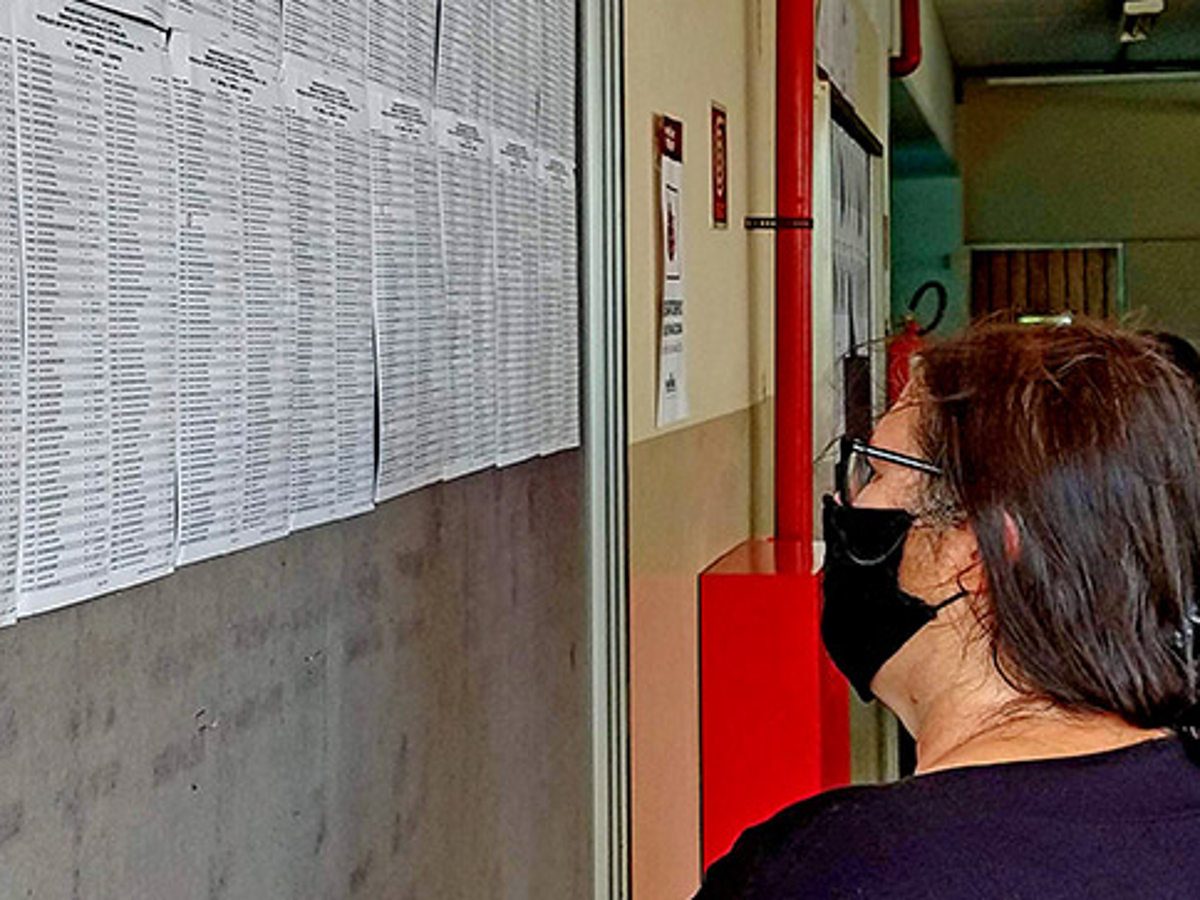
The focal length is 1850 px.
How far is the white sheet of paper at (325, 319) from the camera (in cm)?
123.4
